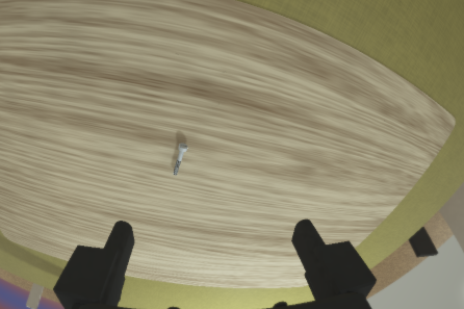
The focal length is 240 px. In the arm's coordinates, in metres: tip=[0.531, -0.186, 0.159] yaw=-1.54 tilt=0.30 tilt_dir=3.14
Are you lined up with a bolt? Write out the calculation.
Bolt: pixel (180, 156)
Spot straight below the gripper: (210, 140)
Error right in the picture ≈ -0.025 m
Error up in the picture ≈ -0.013 m
Picture right, in the arm's axes = (cos(yaw), sin(yaw)) = (cos(-1.54), sin(-1.54)) = (0.031, -1.000)
Picture up, in the arm's axes = (-sin(yaw), cos(yaw)) = (1.000, 0.031)
Move = error right * picture right + error up * picture up = -0.025 * (0.031, -1.000) + (-0.013) * (1.000, 0.031) = (-0.014, 0.025) m
Goal = tip + move = (0.531, -0.186) + (-0.014, 0.025) = (0.517, -0.161) m
Length of the move = sqrt((-0.014)^2 + 0.025^2) = 0.029 m
Lined up (within 0.02 m)? 0.029 >= 0.02, so no
